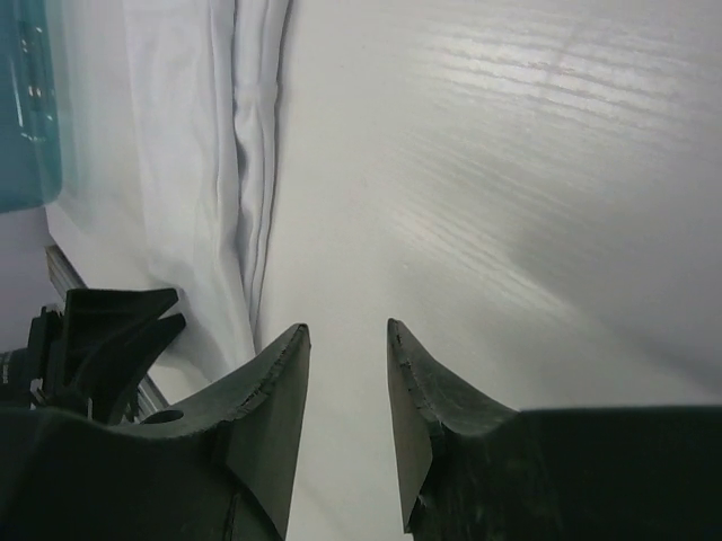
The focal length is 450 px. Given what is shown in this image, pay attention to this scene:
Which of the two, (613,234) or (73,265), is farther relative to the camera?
(73,265)

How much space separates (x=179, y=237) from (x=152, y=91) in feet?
0.37

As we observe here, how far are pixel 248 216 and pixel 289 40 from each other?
0.11 m

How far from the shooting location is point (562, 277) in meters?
0.16

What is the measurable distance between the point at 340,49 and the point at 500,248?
121 mm

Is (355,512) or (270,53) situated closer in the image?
(270,53)

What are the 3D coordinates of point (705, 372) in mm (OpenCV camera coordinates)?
(103, 30, 133)

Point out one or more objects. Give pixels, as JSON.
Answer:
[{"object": "tray", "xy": [23, 113]}]

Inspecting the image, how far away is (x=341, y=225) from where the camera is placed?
0.765ft

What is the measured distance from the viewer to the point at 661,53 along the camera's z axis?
0.403 feet

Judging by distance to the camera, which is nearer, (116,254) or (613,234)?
(613,234)

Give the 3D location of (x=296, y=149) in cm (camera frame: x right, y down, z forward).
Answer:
(-3.7, -6.9, 24.7)

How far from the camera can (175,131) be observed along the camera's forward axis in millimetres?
325

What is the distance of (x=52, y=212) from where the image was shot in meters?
0.71

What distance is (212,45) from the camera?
0.872ft

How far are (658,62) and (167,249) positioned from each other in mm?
364

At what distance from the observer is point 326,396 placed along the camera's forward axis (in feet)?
0.91

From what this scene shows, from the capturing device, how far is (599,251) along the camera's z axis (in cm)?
14.6
